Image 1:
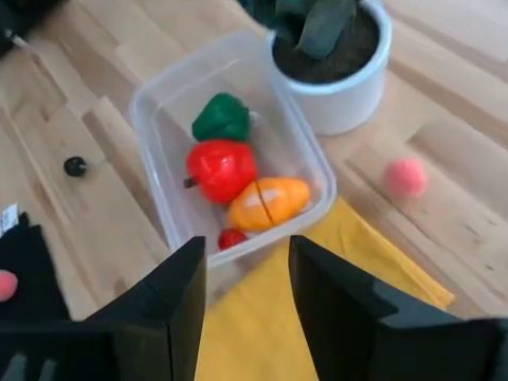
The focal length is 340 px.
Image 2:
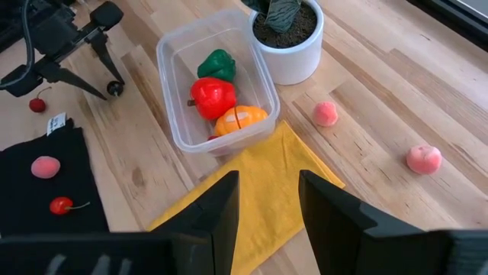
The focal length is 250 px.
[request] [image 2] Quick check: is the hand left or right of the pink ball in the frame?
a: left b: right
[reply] b: right
